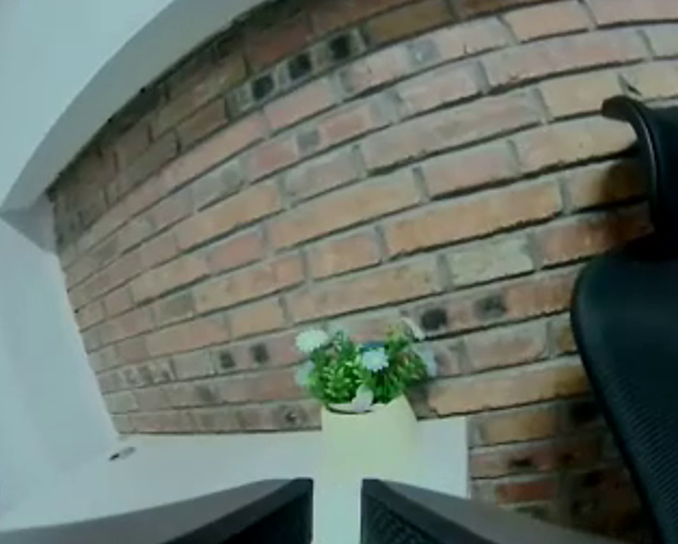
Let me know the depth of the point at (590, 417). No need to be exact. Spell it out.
three hundred forty-seven millimetres
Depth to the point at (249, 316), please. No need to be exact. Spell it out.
five hundred twenty-two millimetres
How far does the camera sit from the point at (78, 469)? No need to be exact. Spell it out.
five hundred forty-eight millimetres
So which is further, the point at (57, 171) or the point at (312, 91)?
the point at (57, 171)
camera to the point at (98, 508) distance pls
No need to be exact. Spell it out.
three hundred eighty-six millimetres
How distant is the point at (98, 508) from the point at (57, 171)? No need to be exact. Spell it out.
seven hundred twenty-one millimetres
